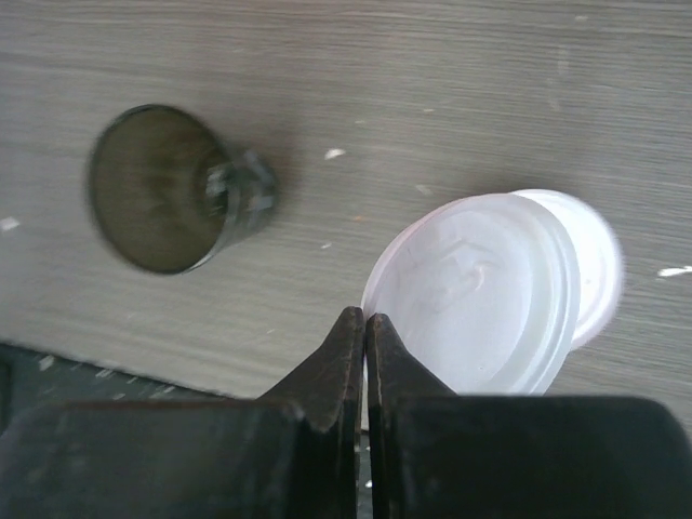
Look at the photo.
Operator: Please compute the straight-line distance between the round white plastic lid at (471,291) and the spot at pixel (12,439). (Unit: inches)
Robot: Just about 6 inches.
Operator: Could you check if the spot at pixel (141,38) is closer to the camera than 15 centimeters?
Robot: Nope
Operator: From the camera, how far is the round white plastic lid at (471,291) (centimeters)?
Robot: Depth: 16 centimeters.
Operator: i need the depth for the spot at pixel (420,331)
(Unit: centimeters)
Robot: I'd estimate 16 centimeters.
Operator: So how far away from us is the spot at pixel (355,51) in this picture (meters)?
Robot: Depth: 0.31 meters.
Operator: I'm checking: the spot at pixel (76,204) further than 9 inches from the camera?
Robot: Yep
